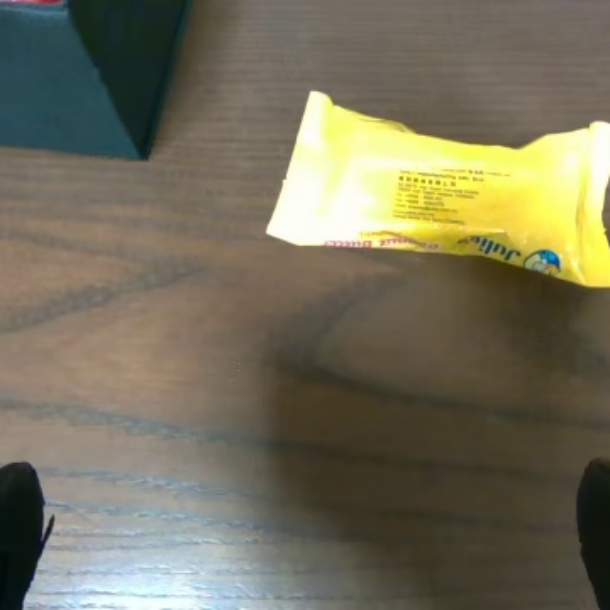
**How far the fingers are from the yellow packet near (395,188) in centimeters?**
13.8

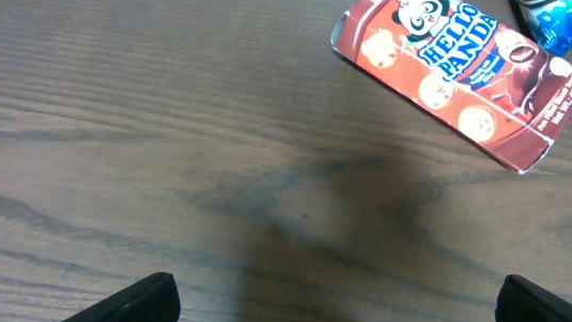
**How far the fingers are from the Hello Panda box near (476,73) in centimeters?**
15.8

